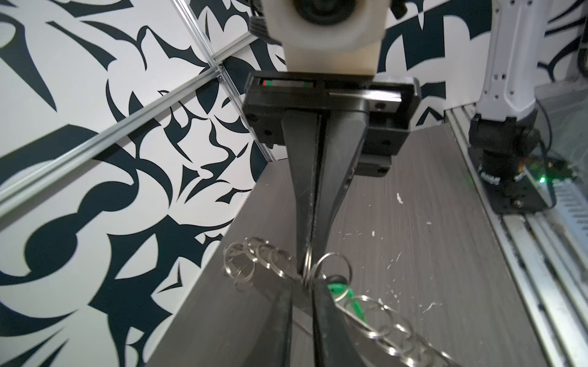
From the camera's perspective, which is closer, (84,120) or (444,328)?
(444,328)

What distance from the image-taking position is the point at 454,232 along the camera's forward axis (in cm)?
39.5

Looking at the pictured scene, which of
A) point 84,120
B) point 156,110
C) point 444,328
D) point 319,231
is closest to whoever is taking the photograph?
point 319,231

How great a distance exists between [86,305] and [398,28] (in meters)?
0.989

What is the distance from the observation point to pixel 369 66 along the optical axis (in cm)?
11.1

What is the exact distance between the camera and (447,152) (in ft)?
1.794

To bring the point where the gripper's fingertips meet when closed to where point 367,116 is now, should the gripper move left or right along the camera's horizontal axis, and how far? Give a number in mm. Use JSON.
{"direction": "right", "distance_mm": 35}

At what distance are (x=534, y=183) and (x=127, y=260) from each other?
89.9cm

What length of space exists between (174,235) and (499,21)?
0.822 meters

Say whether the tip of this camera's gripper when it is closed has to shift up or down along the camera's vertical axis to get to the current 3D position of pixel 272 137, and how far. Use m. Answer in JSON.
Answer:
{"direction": "up", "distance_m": 0.077}

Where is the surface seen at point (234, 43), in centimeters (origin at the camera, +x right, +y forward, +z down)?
(-23.9, 72.4, -43.6)

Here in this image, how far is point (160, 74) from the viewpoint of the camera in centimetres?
62.8

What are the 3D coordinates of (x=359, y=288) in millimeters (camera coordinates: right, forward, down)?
(112, 397, 205)

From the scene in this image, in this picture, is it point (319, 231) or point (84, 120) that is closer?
point (319, 231)

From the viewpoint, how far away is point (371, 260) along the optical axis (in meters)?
0.427

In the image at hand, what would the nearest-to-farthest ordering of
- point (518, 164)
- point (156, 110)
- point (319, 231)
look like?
point (319, 231) < point (518, 164) < point (156, 110)

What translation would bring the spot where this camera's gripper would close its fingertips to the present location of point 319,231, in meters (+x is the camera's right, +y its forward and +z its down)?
(0.010, 0.006, -0.026)

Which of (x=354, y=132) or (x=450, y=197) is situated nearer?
(x=354, y=132)

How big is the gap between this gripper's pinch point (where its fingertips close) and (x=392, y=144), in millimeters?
100

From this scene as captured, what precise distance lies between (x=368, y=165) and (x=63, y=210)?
61.6 cm

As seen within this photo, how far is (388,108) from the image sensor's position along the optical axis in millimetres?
119

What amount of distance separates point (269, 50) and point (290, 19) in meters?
0.769

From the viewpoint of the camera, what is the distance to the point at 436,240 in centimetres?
40.0

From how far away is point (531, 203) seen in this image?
36.2 centimetres

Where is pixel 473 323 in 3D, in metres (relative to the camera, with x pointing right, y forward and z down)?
(0.248, 0.296, 0.201)

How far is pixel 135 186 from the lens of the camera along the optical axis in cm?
54.1

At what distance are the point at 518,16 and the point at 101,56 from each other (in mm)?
828
